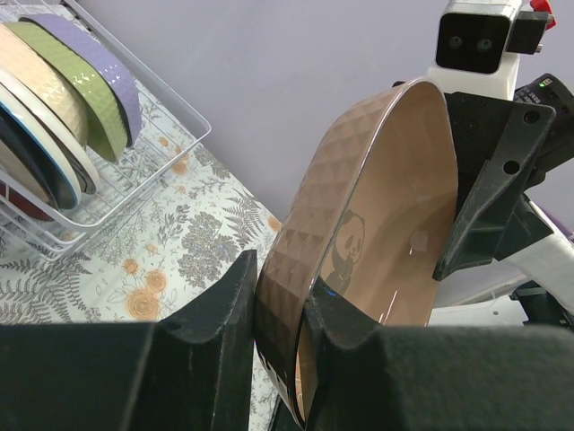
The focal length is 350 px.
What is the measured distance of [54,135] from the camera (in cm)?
29.2

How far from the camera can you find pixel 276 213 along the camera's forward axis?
0.786 meters

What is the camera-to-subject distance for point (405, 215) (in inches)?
8.29

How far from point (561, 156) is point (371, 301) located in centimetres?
21.7

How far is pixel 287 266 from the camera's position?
11.1 cm

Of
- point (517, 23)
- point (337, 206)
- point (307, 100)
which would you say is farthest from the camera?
point (307, 100)

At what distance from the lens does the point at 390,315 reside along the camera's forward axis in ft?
0.688

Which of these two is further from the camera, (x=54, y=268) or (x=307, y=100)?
(x=307, y=100)

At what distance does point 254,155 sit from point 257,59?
19.0 centimetres

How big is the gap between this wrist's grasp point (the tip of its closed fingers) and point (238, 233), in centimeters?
50.7

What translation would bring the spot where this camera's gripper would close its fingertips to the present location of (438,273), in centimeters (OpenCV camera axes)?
(8.3, 1.0, 3.1)

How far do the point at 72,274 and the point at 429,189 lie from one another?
0.389m

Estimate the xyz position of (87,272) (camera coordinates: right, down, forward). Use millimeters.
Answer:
(-229, 64, 414)

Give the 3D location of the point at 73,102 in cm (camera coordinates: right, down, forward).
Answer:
(-18.9, -10.6, 31.8)

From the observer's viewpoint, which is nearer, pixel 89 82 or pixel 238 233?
pixel 89 82

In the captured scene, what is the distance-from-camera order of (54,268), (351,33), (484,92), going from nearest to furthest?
(484,92)
(54,268)
(351,33)

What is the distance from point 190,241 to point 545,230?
456 millimetres

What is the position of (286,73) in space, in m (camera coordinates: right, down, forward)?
(0.012, -0.271, 0.654)

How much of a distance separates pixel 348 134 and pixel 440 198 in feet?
0.372

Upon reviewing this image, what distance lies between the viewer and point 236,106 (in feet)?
2.331

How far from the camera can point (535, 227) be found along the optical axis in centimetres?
32.5

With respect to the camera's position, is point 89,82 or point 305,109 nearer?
point 89,82

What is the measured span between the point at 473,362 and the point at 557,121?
12.22 inches

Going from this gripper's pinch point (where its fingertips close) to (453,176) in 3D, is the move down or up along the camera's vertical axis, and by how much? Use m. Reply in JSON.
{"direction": "up", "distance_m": 0.042}

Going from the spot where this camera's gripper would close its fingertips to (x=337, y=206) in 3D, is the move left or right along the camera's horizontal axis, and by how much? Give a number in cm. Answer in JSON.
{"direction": "right", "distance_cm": 1.9}

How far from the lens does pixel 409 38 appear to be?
0.574 meters

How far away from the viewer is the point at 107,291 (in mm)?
419
